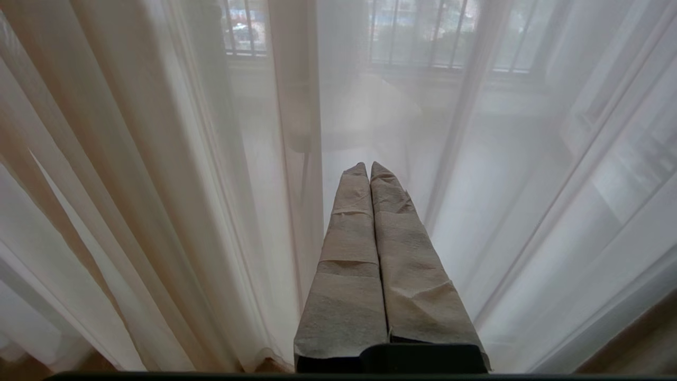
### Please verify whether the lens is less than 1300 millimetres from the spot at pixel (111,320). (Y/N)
Y.

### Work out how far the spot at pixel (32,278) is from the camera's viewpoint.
Around 52.2 centimetres.

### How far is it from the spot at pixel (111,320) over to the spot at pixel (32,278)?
Around 14.9 centimetres.

